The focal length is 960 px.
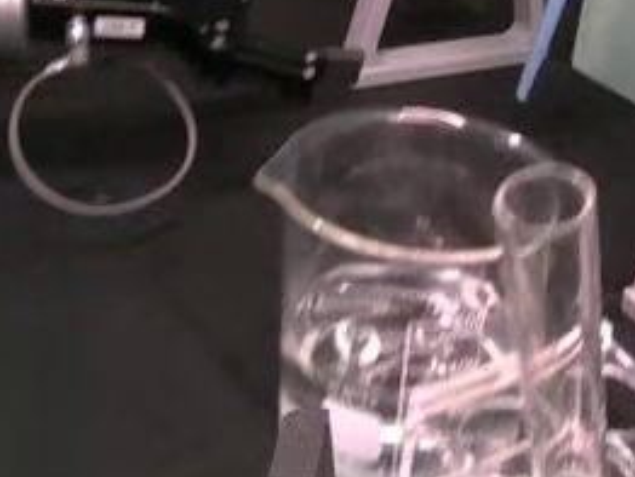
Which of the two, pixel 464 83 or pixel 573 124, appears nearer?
pixel 573 124

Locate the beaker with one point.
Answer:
[398,294]

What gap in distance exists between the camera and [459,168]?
34.7 cm

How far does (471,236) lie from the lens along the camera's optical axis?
0.35 m

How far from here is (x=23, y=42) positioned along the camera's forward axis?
1.430 feet

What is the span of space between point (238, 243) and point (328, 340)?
184 mm

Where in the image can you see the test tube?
(553,335)

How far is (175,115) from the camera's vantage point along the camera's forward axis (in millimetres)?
577

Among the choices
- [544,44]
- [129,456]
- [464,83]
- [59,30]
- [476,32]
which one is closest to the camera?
[129,456]

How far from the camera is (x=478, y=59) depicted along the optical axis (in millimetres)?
664

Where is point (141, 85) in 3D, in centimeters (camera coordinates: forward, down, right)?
(60.7, -9.6, -10.7)

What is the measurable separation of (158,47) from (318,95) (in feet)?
0.59

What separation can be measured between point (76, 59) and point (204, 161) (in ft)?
0.44

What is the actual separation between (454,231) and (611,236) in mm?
182

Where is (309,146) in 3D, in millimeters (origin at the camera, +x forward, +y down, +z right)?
(321, -31, -2)

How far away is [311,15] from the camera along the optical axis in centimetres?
73.0

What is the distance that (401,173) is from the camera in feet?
1.15

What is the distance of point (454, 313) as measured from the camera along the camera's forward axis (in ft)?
0.91

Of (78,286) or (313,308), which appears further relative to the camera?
(78,286)
